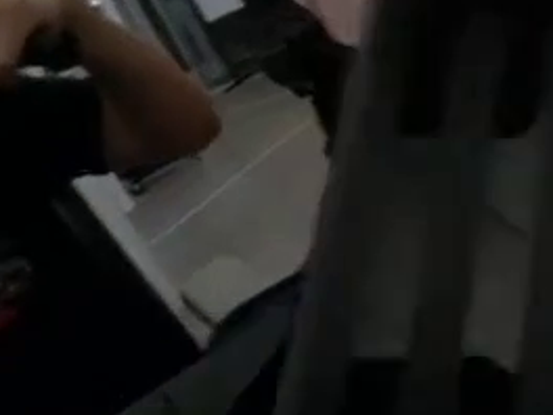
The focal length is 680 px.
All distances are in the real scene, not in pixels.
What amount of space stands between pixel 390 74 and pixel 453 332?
29 mm

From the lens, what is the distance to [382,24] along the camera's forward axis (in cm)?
7.6

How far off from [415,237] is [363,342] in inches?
0.47

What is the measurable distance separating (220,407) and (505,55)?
1.92 inches

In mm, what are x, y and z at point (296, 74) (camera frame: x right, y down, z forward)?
(24, -143, 742)

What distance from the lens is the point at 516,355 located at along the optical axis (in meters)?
0.06

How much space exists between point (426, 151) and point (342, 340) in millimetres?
22

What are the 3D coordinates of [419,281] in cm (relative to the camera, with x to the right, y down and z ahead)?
(1.5, 0.8, 6.8)

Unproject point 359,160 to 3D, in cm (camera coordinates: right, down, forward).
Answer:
(0.9, -0.5, 7.3)

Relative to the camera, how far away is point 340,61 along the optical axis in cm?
73.1

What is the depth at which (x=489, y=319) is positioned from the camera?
0.07 m

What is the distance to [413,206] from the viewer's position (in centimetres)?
7.0

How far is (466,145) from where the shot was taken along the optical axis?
0.233 ft

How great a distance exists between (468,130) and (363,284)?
2.0 centimetres

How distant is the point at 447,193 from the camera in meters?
0.07

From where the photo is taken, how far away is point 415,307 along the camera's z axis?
6.7 cm

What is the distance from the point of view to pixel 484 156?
0.07 m

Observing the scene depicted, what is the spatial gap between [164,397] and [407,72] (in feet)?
0.14
